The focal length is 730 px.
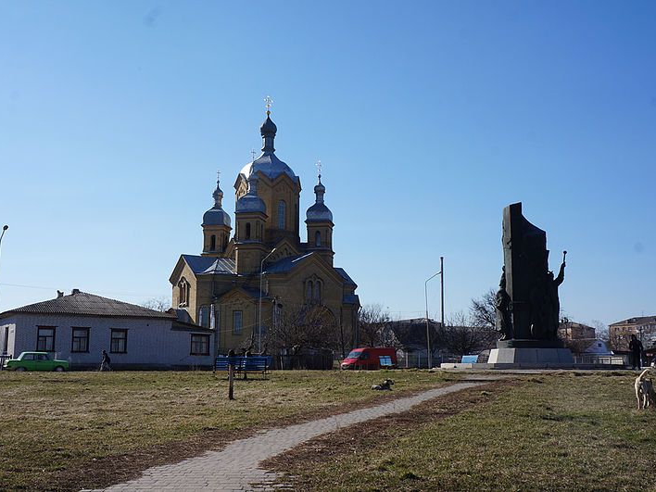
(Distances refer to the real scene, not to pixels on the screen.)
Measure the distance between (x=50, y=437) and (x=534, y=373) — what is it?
18.1 meters

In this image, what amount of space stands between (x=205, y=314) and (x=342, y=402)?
48.2 meters

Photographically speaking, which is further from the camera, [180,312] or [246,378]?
[180,312]

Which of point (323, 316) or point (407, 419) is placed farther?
point (323, 316)

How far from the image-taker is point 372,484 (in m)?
7.15

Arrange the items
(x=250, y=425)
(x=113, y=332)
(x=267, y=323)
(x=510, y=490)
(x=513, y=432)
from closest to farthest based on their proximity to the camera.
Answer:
1. (x=510, y=490)
2. (x=513, y=432)
3. (x=250, y=425)
4. (x=113, y=332)
5. (x=267, y=323)

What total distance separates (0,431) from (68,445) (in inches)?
78.3

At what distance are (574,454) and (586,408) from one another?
503 centimetres

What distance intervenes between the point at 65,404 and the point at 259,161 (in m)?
54.6

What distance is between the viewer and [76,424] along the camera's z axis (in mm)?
12005

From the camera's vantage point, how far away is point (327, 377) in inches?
1085

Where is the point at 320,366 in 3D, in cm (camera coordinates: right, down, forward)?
(-48, 731, 4425)

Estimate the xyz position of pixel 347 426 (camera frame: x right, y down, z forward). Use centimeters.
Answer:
(32, 287, 1161)

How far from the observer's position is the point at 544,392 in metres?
16.8

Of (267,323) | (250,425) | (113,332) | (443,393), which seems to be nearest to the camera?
(250,425)

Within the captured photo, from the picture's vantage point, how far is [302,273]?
2430 inches

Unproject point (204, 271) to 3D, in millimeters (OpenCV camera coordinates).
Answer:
(-10914, 2208, 64204)

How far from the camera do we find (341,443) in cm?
983

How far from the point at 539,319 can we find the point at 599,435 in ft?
63.4

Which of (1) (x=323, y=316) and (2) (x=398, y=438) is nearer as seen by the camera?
(2) (x=398, y=438)

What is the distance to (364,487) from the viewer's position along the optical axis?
7.00m

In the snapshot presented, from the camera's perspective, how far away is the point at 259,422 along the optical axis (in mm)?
12387

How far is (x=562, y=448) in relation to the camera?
884 cm
